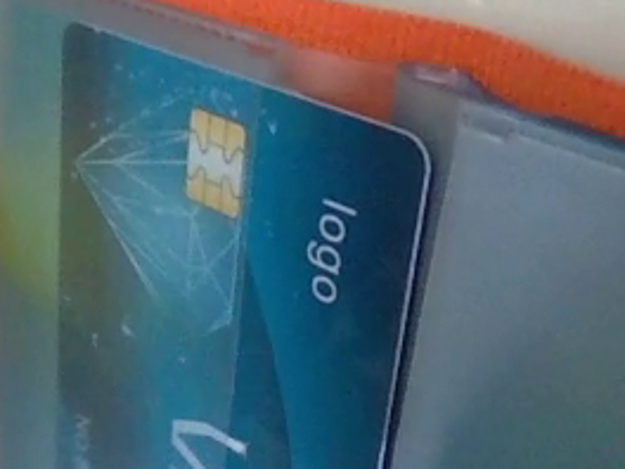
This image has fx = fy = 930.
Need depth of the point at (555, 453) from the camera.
about 9.7 centimetres
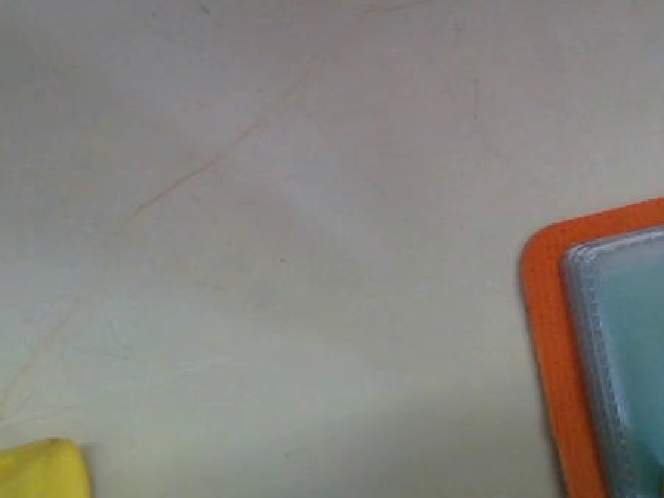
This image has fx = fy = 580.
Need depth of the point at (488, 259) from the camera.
about 9.5 centimetres
